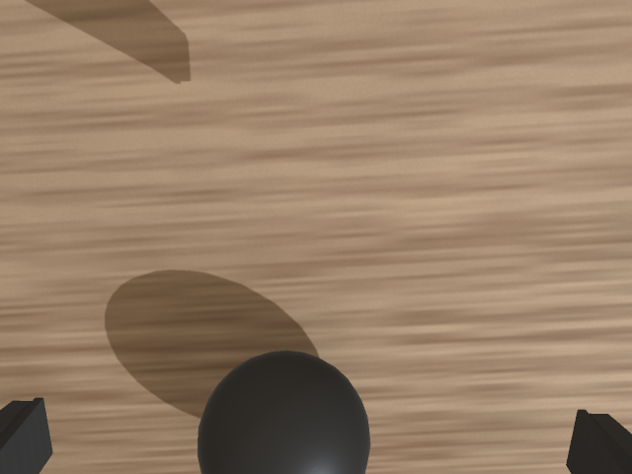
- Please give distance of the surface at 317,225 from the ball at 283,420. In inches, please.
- 2.6 inches.
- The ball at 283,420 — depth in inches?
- 6.0 inches.
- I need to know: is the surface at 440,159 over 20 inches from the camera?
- No.
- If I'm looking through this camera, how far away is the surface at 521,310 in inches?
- 7.6 inches.
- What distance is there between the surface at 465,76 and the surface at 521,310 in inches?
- 3.4 inches.
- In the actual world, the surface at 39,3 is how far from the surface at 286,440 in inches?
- 5.9 inches.
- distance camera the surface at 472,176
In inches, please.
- 7.0 inches.
